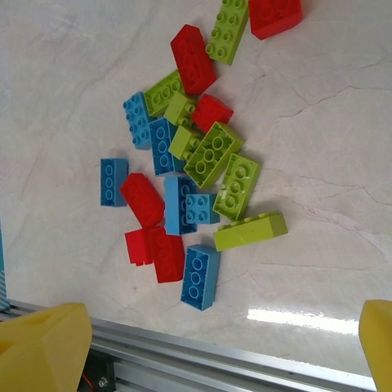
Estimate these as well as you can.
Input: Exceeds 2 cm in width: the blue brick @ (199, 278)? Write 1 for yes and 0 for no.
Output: 1
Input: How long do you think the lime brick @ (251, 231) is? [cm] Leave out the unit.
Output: 7.1
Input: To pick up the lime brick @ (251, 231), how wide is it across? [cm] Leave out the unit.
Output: 2.4
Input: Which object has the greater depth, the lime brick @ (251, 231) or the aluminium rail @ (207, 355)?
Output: aluminium rail
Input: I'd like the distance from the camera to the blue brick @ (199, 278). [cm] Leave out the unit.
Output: 34.0
